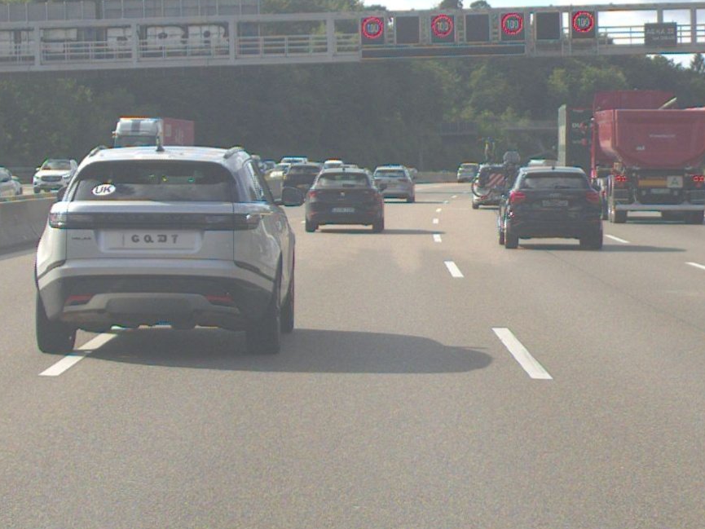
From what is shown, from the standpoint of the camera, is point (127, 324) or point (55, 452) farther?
point (127, 324)

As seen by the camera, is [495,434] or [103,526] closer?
[103,526]

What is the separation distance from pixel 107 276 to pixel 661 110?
53173mm

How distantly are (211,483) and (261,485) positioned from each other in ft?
0.92

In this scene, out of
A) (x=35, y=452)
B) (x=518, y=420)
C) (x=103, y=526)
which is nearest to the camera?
(x=103, y=526)

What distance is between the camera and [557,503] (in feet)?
41.4

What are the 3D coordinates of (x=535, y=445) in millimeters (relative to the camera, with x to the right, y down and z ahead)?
(981, 968, 15039)

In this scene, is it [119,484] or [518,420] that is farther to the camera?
[518,420]

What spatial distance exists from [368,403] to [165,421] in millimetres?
1739

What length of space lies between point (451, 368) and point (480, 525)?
8560 millimetres

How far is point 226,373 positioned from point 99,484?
6743mm

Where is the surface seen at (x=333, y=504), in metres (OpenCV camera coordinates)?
(-0.08, 1.06, 12.45)

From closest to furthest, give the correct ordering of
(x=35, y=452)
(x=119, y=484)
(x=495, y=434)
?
(x=119, y=484), (x=35, y=452), (x=495, y=434)

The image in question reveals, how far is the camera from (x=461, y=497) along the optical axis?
41.7ft

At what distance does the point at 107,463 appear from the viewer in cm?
1411

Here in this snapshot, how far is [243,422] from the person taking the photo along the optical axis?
16.3 m

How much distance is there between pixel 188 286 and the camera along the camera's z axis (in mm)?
19932

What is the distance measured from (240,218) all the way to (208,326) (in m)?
0.82

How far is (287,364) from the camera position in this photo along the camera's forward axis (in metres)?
20.9

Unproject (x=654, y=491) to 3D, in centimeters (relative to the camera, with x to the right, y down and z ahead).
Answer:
(141, 105, 1304)

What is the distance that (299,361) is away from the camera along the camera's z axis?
2119cm

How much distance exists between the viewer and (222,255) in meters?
19.9

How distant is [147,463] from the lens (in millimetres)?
14227
